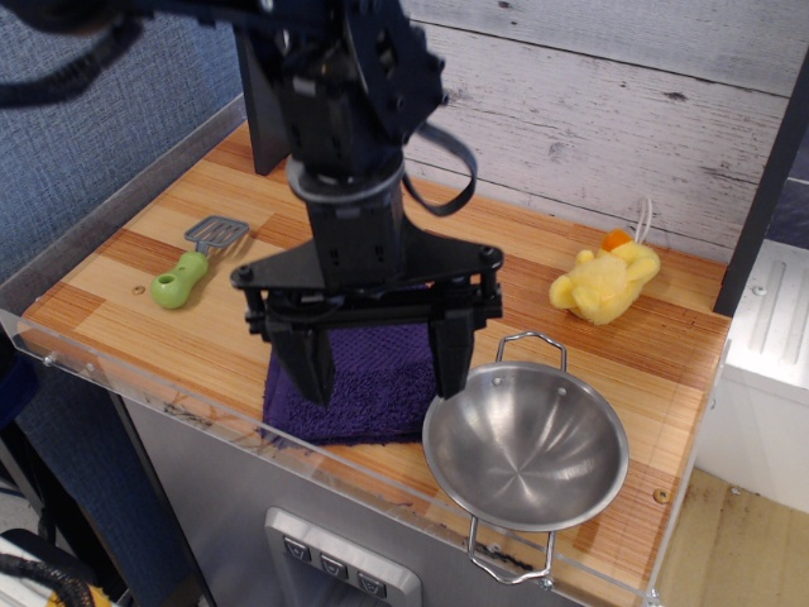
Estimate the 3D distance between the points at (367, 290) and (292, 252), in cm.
3.9
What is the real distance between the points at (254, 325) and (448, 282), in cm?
7.8
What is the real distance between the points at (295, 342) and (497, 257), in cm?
8.4
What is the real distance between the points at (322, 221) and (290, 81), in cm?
4.9
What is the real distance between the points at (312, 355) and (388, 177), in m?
0.091
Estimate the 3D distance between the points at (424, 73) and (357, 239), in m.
0.060
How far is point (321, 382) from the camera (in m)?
0.320
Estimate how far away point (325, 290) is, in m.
0.282
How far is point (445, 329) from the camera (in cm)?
29.0
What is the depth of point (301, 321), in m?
0.294
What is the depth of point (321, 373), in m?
0.321
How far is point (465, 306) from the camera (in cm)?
28.6
